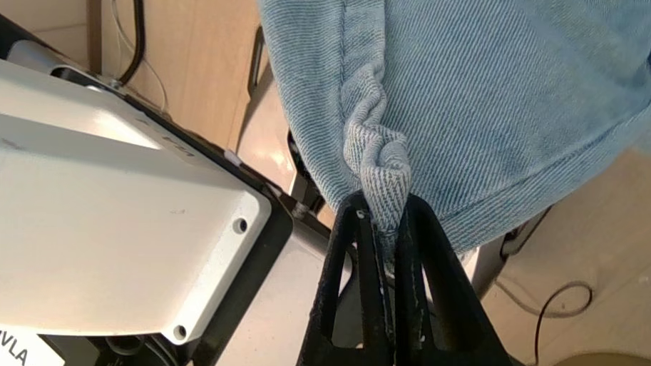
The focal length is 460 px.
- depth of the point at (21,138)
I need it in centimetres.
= 20.6
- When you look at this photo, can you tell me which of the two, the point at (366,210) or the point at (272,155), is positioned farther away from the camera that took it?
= point at (272,155)
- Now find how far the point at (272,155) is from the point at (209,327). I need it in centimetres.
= 63.1
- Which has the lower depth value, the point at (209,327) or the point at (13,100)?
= point at (13,100)
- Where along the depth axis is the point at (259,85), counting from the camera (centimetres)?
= 92.1
